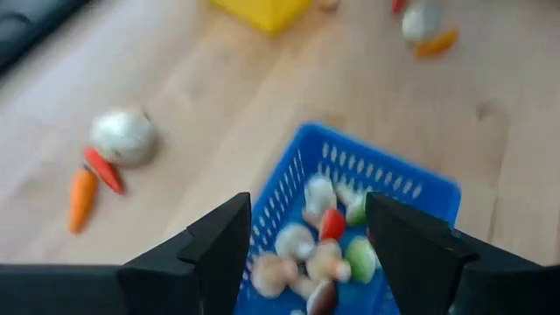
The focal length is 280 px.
(1) If this shot were displayed mirrored, like a selfie preview, is the garlic bulb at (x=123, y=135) on the left or right of the toy mushroom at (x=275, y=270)?
Solution: Right.
(2) Scanning this image left to right, as in English, would you reach the garlic bulb before or after the centre?
Solution: Before.
